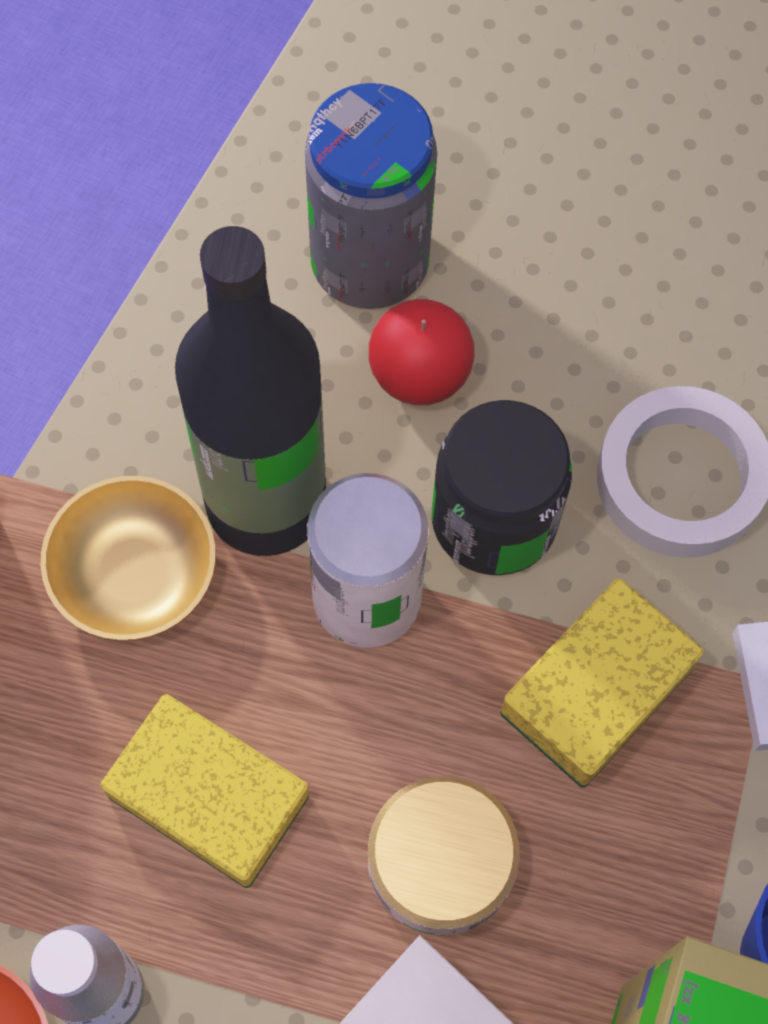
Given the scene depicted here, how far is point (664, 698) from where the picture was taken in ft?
3.29

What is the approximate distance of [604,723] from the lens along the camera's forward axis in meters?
0.98

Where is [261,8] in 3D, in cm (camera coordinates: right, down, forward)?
(-13.9, -57.2, 194.3)

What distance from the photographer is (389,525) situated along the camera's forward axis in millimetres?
930

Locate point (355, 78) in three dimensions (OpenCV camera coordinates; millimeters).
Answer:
(-20, -300, 1183)

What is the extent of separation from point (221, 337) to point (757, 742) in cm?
40.7

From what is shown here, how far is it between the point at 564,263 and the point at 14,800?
491 millimetres

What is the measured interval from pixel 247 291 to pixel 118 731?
13.09 inches

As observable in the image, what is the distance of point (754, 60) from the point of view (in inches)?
46.97

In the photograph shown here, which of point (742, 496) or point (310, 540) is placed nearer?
point (310, 540)

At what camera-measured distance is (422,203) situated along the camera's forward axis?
1019mm

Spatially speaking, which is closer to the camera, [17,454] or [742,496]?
[742,496]

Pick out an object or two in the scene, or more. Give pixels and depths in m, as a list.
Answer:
- bottle [251,403]: 0.866 m
- sponge [206,790]: 0.969 m

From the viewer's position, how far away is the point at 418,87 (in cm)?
118.1

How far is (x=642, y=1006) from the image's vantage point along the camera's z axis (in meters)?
0.84

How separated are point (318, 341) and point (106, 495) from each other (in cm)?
17.4

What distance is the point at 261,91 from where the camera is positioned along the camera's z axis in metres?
1.18

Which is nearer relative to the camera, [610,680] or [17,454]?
[610,680]
